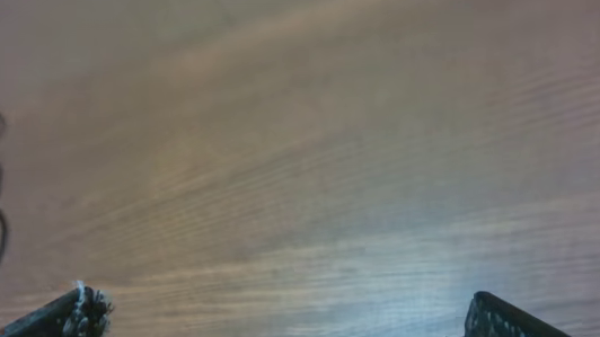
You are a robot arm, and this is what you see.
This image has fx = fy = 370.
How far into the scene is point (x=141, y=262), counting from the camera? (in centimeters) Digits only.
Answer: 37.6
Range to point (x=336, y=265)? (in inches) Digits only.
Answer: 12.3
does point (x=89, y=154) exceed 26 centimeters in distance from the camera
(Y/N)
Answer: Y
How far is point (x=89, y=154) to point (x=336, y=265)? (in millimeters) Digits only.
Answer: 389
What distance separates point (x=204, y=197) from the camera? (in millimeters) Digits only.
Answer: 397
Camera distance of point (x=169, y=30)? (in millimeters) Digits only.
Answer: 561
